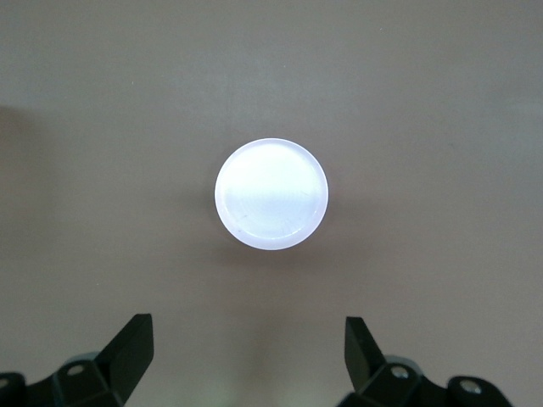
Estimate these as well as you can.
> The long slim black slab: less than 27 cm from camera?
no long slim black slab visible
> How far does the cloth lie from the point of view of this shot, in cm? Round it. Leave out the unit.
no cloth visible
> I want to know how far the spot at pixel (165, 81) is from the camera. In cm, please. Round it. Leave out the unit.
51
